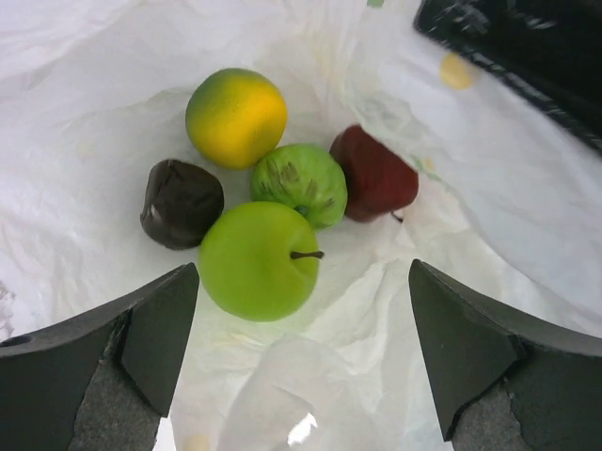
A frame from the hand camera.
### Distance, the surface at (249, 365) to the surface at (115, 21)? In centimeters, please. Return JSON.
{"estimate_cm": 28.9}

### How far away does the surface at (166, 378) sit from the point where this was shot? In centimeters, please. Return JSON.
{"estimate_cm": 11.6}

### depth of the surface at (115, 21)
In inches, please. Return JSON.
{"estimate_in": 11.2}

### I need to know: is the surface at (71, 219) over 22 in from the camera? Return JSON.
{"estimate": false}

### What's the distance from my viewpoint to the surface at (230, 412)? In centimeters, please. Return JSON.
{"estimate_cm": 27.9}

